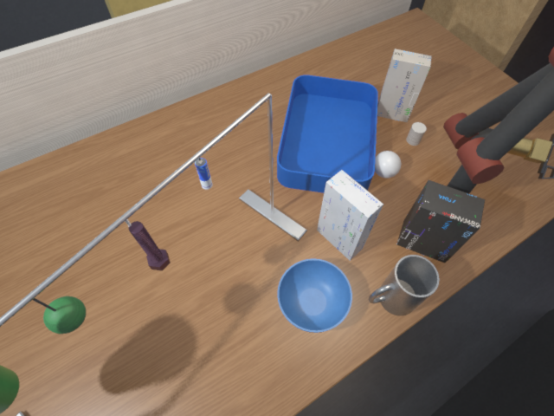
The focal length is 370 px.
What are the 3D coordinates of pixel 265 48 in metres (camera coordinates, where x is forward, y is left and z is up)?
(1.031, 0.029, 0.441)

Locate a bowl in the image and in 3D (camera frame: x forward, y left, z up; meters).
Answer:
(314, 295), at (0.695, -0.073, -0.165)

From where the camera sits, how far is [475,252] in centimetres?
74.1

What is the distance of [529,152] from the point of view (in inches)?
29.69

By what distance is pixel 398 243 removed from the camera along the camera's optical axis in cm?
74.3

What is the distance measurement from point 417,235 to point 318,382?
319 millimetres

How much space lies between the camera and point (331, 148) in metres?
0.88

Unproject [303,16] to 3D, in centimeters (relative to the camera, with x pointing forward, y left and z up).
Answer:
(101.7, -7.6, 52.5)

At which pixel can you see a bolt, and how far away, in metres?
(150,247), 0.455 metres

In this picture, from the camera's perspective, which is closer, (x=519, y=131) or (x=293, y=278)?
(x=519, y=131)

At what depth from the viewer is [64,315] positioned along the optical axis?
0.41m

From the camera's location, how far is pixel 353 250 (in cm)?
69.2

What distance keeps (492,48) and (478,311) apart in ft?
3.92

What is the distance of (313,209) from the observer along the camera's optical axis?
2.612 ft

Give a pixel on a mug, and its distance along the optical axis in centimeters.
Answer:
(411, 279), 68.5 centimeters

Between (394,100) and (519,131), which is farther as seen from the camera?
(394,100)

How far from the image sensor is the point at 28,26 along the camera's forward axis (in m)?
2.12

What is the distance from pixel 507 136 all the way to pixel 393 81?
1.128 ft

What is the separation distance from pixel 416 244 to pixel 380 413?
0.71 metres

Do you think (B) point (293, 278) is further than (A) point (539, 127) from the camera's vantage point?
No

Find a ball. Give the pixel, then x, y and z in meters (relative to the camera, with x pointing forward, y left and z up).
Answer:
[65,315], at (0.405, 0.221, -0.113)
